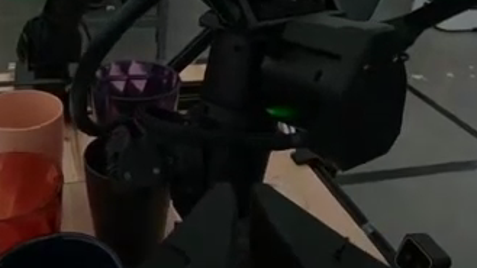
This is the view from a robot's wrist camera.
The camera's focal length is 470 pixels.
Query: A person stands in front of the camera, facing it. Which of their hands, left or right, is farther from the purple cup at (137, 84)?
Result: left
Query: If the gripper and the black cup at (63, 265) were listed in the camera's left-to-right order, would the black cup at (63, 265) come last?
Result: no
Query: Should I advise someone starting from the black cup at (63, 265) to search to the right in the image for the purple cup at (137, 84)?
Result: yes
